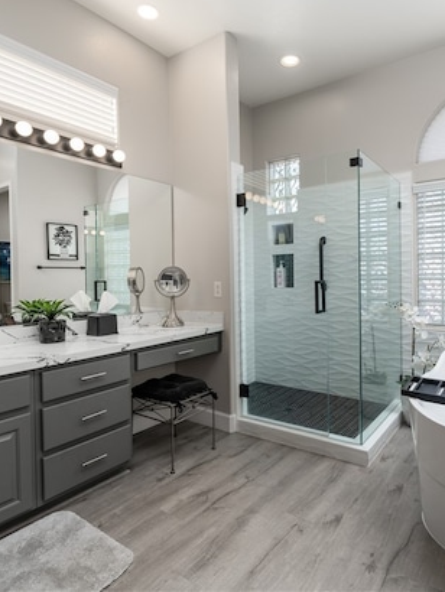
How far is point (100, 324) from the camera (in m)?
2.660
